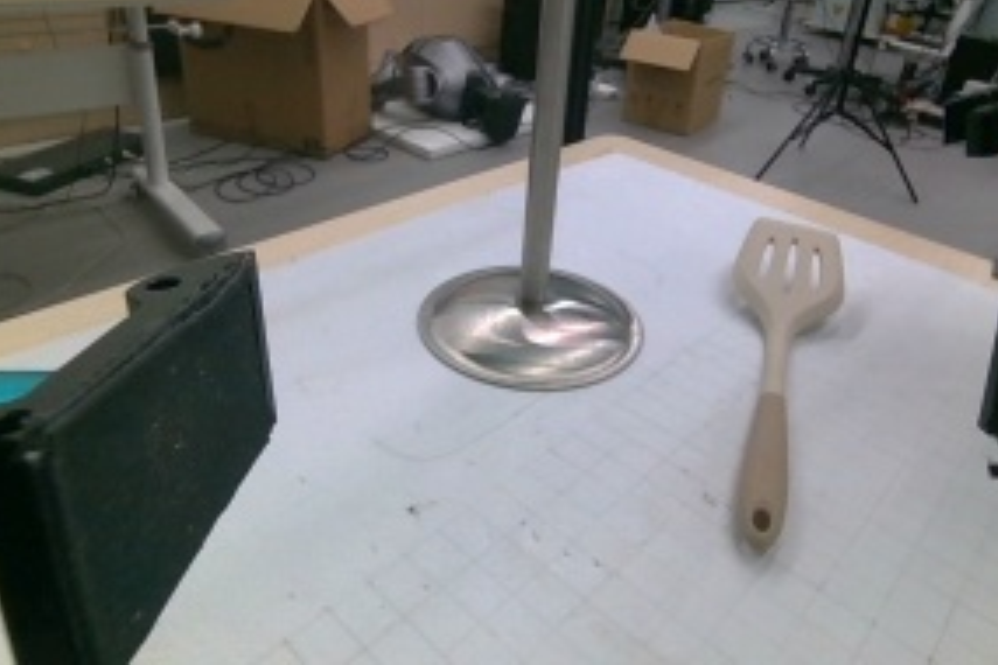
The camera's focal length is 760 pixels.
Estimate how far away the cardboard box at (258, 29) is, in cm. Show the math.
Real span ~ 57.6 cm
Opposite edges: (165, 13), (365, 49)
Span in the image = sqrt((365 - 165)**2 + (49 - 13)**2) = 203 px
Depth = focal length * real span / span in the image = 760 * 57.6 / 203 = 215.6 cm
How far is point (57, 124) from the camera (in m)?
2.26
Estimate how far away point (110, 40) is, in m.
2.05
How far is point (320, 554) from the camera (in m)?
0.33
